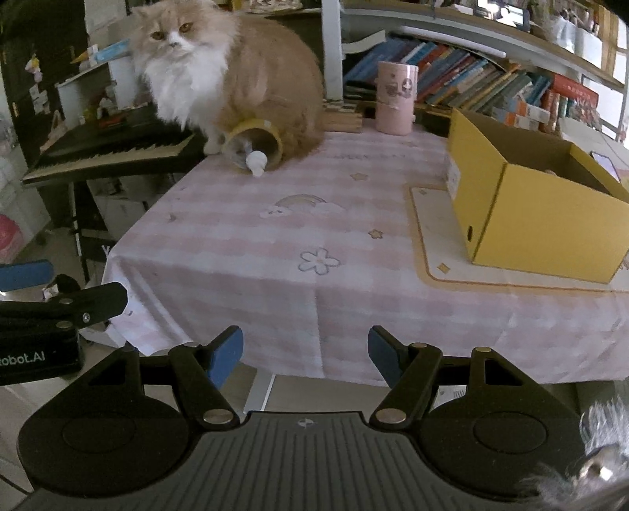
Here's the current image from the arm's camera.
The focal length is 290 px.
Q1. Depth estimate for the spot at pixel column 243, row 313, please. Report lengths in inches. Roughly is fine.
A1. Close to 12 in.

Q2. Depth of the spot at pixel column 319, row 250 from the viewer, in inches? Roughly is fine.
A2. I'd say 12 in.

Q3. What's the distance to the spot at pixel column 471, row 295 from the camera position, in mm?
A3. It's roughly 243 mm from the lens.

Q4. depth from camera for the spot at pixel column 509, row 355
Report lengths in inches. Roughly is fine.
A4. It's roughly 10 in from the lens.

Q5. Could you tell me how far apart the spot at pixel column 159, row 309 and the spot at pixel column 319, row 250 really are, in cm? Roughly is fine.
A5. Roughly 24 cm.

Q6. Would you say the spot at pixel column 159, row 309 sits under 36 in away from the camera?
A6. Yes

